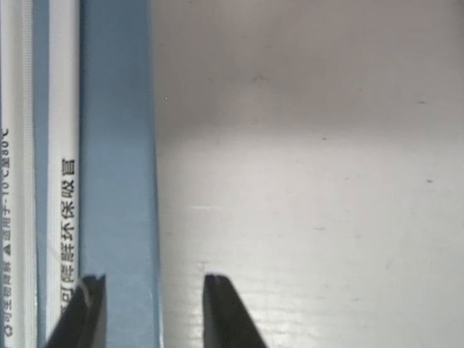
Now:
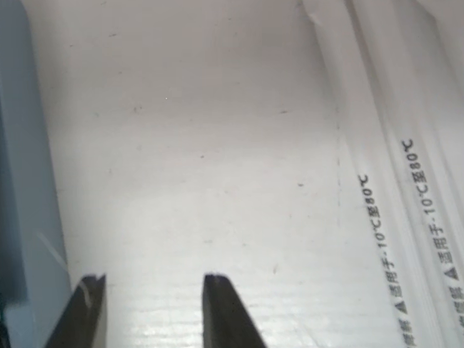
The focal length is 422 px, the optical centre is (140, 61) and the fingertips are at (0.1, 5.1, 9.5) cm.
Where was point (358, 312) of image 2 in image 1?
out of view
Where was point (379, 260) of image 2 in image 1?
out of view
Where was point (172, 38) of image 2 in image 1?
[309, 8]
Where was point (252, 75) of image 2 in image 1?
[393, 59]
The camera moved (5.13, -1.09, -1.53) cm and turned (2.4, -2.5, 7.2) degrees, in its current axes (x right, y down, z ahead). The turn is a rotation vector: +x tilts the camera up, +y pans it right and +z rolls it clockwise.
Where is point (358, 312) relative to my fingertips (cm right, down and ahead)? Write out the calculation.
Match in image 1: out of view, so can't triangulate
Estimated depth ≈ 14.9 cm
Right of the camera ≈ 7.7 cm
Down from the camera ≈ 8.3 cm
Offset = (right, down, depth) − fingertips = (7.7, 8.3, 14.9) − (0.1, 5.1, 9.5) = (7.6, 3.2, 5.4) cm
Between the fingers? no
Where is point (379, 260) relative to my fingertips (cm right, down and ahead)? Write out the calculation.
Match in image 1: out of view, so can't triangulate
Estimated depth ≈ 14.8 cm
Right of the camera ≈ 8.4 cm
Down from the camera ≈ 6.5 cm
Offset = (right, down, depth) − fingertips = (8.4, 6.5, 14.8) − (0.1, 5.1, 9.5) = (8.3, 1.4, 5.3) cm
Between the fingers? no
